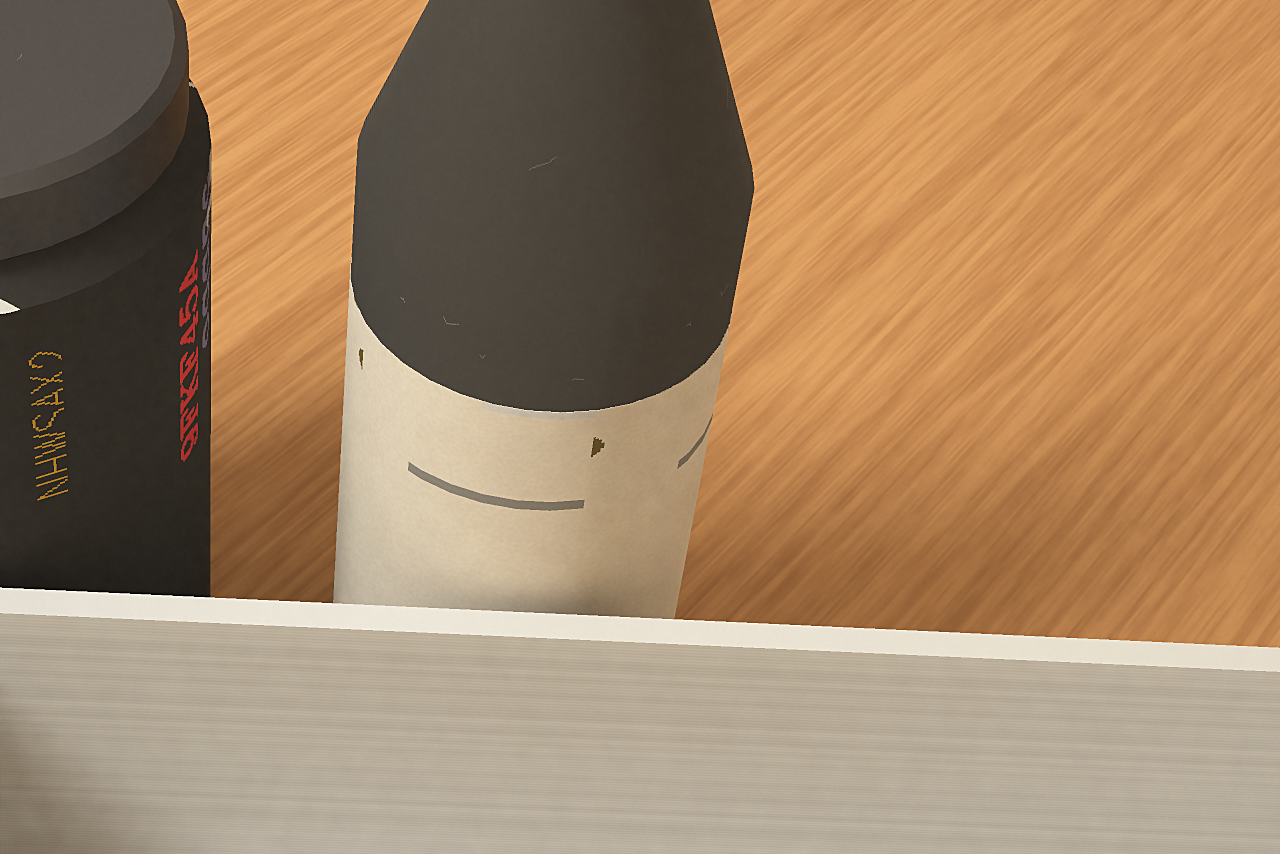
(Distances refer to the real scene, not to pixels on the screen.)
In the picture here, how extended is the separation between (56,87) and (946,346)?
259 millimetres

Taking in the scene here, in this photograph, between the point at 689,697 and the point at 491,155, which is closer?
the point at 491,155

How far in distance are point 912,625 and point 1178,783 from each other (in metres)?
0.09

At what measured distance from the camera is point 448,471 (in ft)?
1.29

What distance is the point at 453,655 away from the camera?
0.40 meters

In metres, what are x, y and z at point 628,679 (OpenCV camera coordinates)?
(-0.002, 0.040, 0.410)

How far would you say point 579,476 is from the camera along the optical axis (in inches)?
15.42

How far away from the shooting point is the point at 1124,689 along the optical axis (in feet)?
1.37

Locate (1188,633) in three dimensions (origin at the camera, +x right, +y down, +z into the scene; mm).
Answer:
(112, 42, 523)

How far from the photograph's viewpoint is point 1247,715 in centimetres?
42.3

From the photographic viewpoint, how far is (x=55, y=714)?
41.0cm

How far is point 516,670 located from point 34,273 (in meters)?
0.10

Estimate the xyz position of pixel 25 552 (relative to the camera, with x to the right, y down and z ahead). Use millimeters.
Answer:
(-96, 20, 400)

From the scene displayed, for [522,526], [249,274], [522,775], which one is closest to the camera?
[522,526]

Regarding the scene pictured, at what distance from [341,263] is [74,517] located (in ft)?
0.60

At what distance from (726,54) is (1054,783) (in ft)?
0.89

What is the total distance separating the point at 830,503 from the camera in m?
0.54

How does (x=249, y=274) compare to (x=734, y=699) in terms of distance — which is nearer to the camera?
(x=734, y=699)

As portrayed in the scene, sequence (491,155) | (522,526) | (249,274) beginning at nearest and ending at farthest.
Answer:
(491,155) → (522,526) → (249,274)

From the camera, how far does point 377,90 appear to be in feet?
2.04

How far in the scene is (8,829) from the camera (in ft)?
1.41

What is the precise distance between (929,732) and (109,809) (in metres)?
0.14
